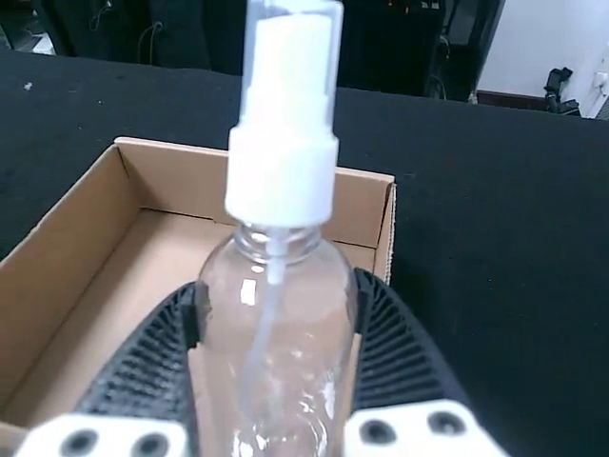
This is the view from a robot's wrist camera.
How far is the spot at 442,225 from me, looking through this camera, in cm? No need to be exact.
About 25 centimeters.
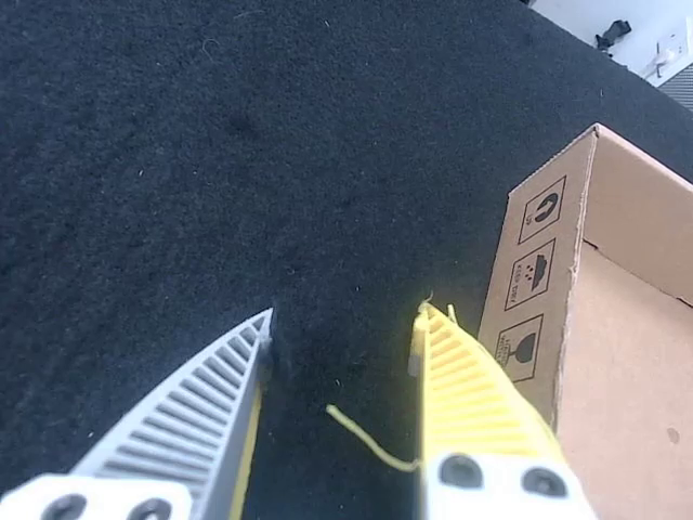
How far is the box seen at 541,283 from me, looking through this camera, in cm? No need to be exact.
About 16 centimeters.
